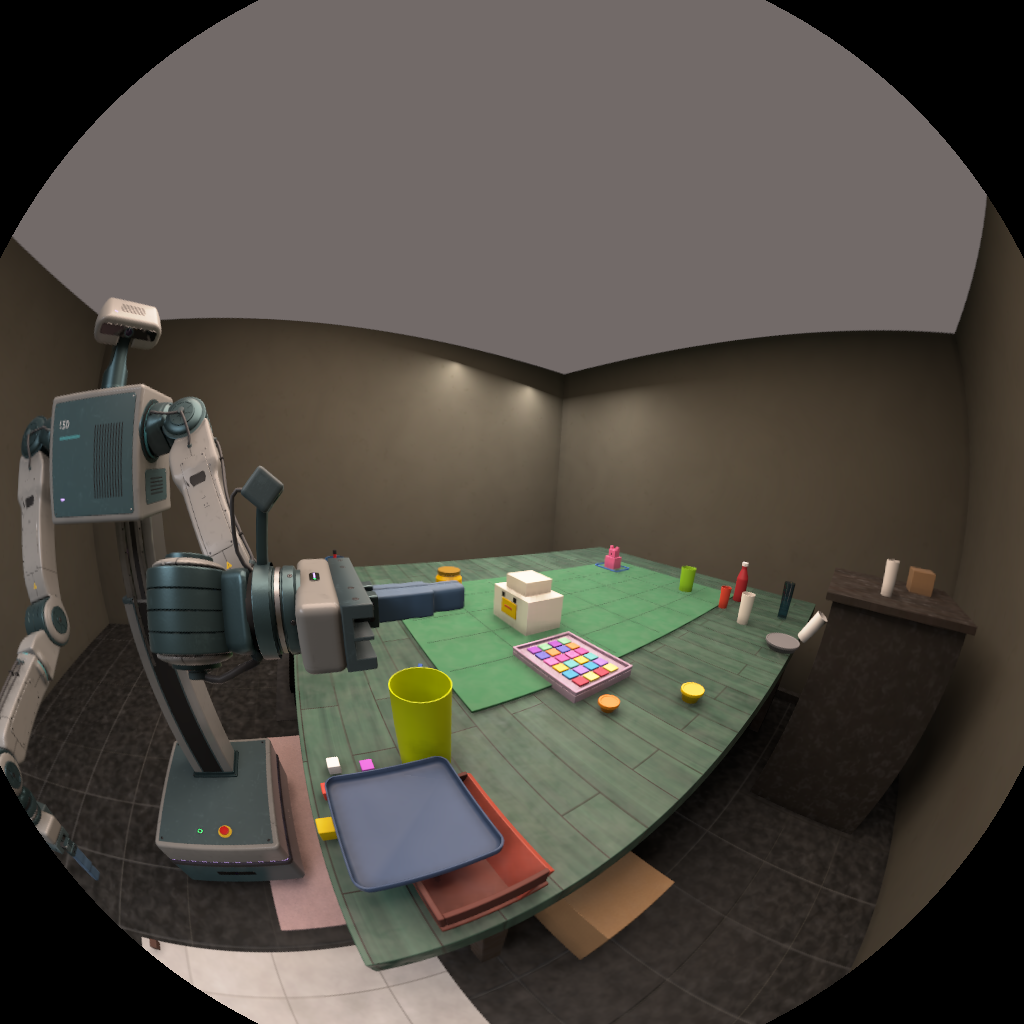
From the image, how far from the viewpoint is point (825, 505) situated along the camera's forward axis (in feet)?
4.855

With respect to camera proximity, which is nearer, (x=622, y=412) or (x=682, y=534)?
(x=682, y=534)

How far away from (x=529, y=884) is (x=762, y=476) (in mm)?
2398

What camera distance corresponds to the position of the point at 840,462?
1381mm

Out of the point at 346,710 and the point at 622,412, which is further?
the point at 622,412

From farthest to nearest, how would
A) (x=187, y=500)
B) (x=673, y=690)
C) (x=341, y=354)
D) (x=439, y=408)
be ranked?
(x=439, y=408) > (x=341, y=354) > (x=673, y=690) > (x=187, y=500)

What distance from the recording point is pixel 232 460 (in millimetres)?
1920

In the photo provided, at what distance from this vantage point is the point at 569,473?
3.462 metres

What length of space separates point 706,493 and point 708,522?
21.1 cm

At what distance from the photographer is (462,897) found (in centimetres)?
23.5

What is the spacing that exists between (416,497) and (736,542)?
2488mm

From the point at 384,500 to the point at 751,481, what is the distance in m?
2.735

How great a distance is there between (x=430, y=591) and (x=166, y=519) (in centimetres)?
286.5

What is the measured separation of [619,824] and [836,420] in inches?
91.18

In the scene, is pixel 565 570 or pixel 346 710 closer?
pixel 346 710

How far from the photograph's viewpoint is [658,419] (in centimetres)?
255.3

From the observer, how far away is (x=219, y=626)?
157 millimetres

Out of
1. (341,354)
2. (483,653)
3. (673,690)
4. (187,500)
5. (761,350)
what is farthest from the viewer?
(341,354)

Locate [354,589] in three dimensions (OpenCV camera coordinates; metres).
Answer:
(-0.103, 0.050, 0.204)

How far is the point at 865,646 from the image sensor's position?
66.6 centimetres

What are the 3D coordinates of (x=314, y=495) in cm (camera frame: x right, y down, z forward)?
(-150.1, -12.5, 232.1)

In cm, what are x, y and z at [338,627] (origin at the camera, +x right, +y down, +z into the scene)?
(-10.1, 6.7, 17.6)

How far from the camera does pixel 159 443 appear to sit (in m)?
0.428
